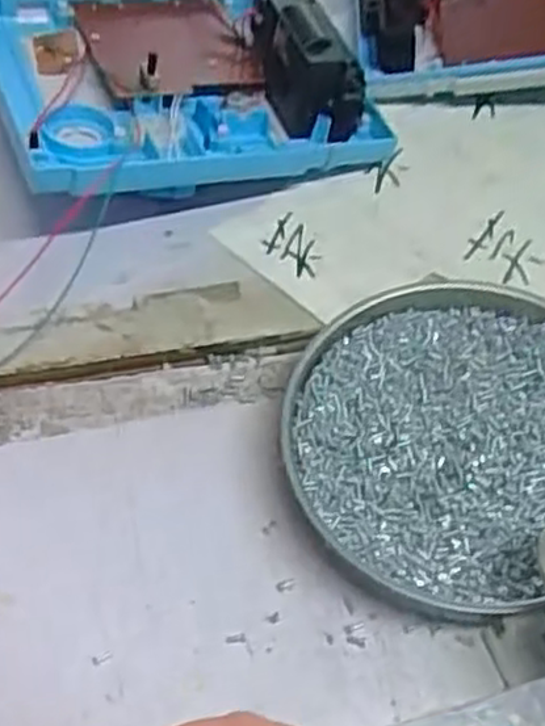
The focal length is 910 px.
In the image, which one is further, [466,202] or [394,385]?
[466,202]

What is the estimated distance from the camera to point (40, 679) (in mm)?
301

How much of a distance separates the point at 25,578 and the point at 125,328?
0.366 feet

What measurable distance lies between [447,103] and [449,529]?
0.229 metres

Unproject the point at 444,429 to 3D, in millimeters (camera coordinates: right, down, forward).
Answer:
(67, 26, 354)

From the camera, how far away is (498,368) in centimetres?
37.0

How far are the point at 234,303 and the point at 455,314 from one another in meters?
0.090

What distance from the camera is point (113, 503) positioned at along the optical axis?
34.3cm

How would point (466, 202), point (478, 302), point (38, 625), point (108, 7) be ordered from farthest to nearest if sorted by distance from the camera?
point (108, 7)
point (466, 202)
point (478, 302)
point (38, 625)

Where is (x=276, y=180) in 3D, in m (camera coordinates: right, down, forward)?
(0.002, -0.079, 0.421)

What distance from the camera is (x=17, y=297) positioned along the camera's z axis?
1.248ft

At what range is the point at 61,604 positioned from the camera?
318 millimetres

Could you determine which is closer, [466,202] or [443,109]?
[466,202]

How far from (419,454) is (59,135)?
201mm

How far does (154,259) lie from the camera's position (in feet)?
1.315

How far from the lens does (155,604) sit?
1.045 feet

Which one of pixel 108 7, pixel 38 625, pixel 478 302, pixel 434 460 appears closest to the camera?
pixel 38 625

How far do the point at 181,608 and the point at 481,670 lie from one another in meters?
0.107

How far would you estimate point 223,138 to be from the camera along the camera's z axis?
0.420m

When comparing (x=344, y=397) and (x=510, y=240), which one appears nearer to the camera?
(x=344, y=397)

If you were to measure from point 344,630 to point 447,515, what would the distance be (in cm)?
5.8

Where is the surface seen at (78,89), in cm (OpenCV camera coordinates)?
(-8.5, -11.7, 42.2)

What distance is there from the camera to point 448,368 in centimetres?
37.1
